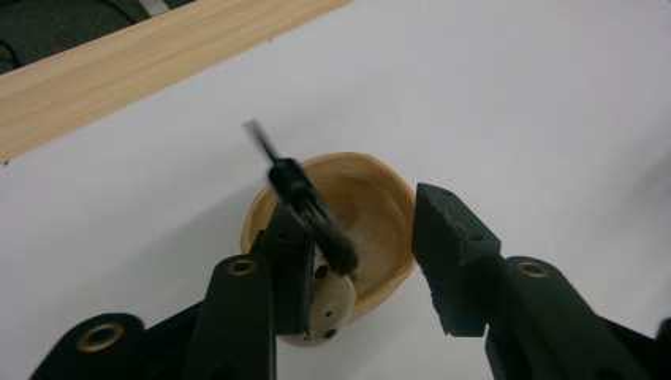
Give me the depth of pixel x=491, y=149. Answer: Maybe 0.262 metres.
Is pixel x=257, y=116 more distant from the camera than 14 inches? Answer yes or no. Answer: No
